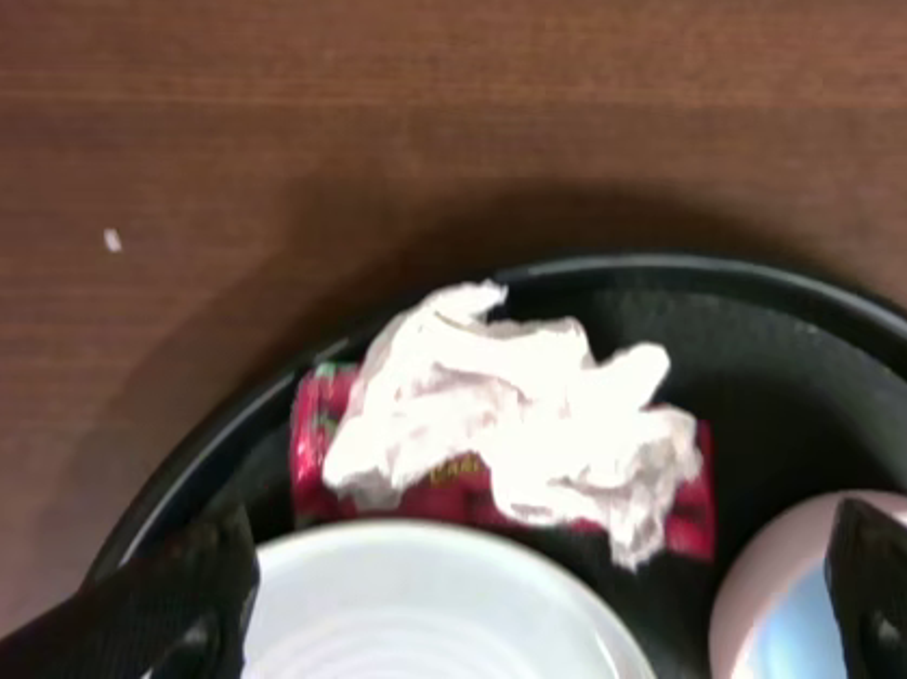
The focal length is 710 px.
Operator: Which piece, right or left, would the wrapper seen at (314, 453) land in if the picture were sliced top to bottom at a point between the wrapper seen at (314, 453) and the tissue seen at (503, 409)?
Robot: Left.
Operator: Pick the item nearer the photo's left edge: the wrapper seen at (314, 453) or the tissue seen at (503, 409)?
Robot: The wrapper.
